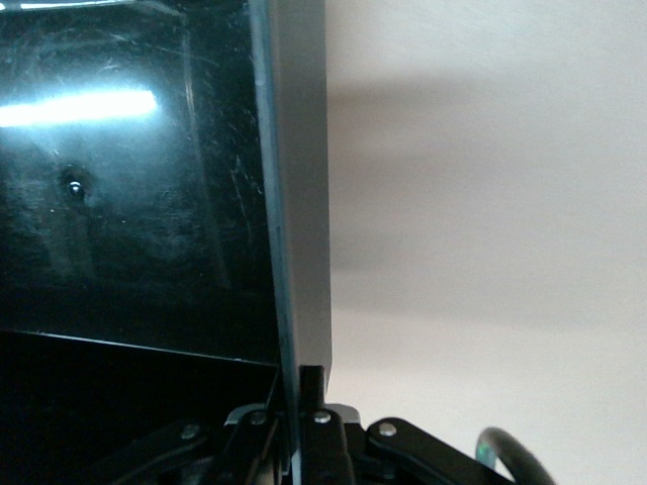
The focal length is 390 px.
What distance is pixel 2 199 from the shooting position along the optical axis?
245 millimetres

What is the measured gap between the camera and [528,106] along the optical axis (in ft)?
0.792

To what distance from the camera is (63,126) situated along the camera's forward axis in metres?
0.217

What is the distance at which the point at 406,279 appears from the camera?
31.4 centimetres

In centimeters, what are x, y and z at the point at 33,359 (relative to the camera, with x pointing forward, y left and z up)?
(26.3, 19.8, -7.8)

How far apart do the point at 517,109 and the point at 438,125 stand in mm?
48

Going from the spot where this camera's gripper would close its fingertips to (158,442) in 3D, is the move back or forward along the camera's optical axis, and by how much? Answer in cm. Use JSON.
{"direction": "back", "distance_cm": 5.9}

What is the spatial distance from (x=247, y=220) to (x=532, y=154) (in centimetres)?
18.7

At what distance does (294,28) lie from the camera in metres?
0.108

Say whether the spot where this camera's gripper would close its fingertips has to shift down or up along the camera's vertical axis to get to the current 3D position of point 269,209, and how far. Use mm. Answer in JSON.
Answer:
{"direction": "up", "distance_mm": 69}

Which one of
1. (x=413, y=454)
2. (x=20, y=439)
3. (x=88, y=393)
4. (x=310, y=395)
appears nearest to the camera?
(x=413, y=454)

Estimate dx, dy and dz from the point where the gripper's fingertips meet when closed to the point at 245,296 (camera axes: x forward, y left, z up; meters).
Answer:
(0.075, 0.039, 0.028)

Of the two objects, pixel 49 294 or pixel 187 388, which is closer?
pixel 187 388

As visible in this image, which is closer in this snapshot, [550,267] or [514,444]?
[514,444]

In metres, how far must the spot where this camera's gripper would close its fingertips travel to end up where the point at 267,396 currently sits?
0.071

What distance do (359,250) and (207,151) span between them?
14.7 centimetres

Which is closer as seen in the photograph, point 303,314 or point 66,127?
point 303,314

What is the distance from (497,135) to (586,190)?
2.74 inches

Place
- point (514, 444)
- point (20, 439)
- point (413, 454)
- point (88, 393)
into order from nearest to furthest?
1. point (413, 454)
2. point (514, 444)
3. point (20, 439)
4. point (88, 393)

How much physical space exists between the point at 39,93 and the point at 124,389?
0.176m

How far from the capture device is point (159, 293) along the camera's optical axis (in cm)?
25.2

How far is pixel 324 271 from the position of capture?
172 mm

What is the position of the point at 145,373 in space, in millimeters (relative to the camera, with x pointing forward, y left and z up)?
(249, 116, -83)

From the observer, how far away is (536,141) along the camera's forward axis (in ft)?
0.818

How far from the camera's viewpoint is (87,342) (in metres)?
0.277

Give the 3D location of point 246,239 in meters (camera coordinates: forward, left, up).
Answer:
(0.225, 0.046, 0.002)

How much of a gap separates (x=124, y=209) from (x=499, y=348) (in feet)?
0.984
